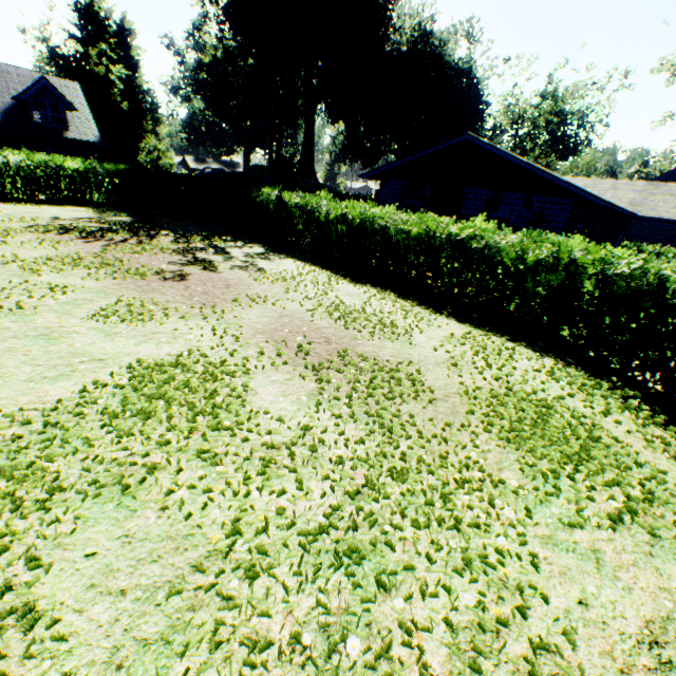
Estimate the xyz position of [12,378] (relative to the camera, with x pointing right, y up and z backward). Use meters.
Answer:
(-4.44, -0.55, -4.60)

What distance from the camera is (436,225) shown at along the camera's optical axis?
418 inches

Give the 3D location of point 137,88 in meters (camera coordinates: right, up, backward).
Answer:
(-32.44, 40.49, -54.78)

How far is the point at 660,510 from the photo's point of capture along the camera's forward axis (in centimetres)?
396

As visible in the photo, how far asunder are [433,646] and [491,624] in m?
0.49

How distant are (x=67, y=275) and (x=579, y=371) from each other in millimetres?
12272

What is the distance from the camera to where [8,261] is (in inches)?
344

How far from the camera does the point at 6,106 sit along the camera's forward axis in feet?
77.6

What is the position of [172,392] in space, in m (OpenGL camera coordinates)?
(-2.26, -0.74, -4.63)

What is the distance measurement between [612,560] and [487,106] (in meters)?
57.2

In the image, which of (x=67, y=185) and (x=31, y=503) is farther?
(x=67, y=185)

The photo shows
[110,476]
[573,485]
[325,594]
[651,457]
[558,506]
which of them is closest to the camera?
[325,594]

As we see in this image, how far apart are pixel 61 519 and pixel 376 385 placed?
3.90m

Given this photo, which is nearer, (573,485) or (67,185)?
(573,485)

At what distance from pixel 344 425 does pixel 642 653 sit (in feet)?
10.2

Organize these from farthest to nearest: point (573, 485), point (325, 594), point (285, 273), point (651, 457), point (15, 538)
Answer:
1. point (285, 273)
2. point (651, 457)
3. point (573, 485)
4. point (15, 538)
5. point (325, 594)

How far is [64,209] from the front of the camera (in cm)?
1708

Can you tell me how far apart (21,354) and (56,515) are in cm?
352

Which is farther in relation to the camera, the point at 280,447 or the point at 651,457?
the point at 651,457

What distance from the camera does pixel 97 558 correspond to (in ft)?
8.89

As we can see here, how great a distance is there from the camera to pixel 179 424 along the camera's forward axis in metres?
4.15

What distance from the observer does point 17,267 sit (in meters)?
8.62

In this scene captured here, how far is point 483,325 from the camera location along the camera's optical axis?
8.93 m
